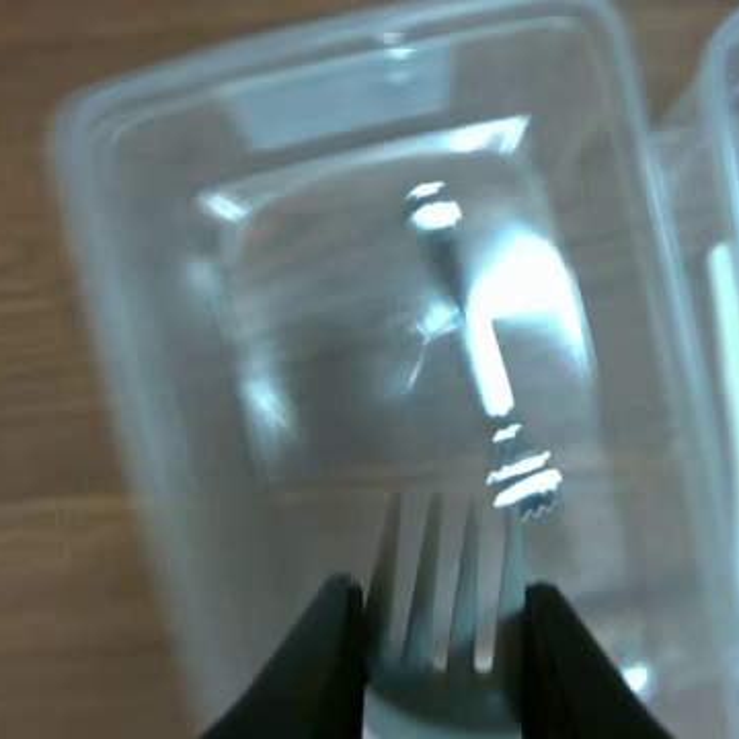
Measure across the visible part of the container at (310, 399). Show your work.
Physical span ≈ 27.6 cm
Edge pixels: (130, 474), (694, 343)
Span in the image = √((694 − 130)² + (474 − 343)²) = 579 px
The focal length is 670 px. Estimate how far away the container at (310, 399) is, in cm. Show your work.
Depth = focal length × physical span ÷ span in the image = 670 × 27.6 ÷ 579 = 31.9 cm
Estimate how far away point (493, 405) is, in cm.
31.9
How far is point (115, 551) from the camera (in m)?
0.317
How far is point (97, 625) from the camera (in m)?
0.319
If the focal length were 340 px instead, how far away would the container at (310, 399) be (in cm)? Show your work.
Depth = focal length × physical span ÷ span in the image = 340 × 27.6 ÷ 579 = 16.2 cm
